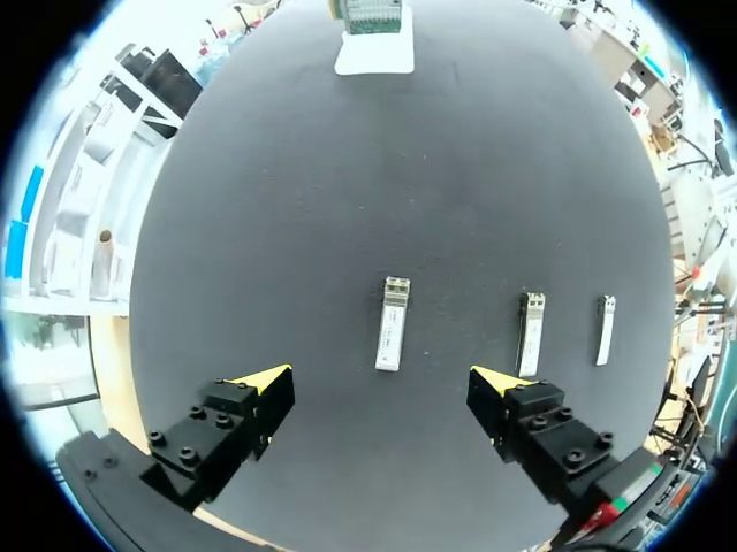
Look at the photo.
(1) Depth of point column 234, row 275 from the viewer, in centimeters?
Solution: 15.8 centimeters.
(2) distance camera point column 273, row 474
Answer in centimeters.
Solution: 13.5 centimeters.
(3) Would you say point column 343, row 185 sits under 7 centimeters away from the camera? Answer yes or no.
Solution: No.
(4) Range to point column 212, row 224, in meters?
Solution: 0.165 meters.
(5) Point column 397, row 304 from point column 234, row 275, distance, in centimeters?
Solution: 12.1 centimeters.
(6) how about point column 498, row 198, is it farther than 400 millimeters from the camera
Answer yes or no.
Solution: No.
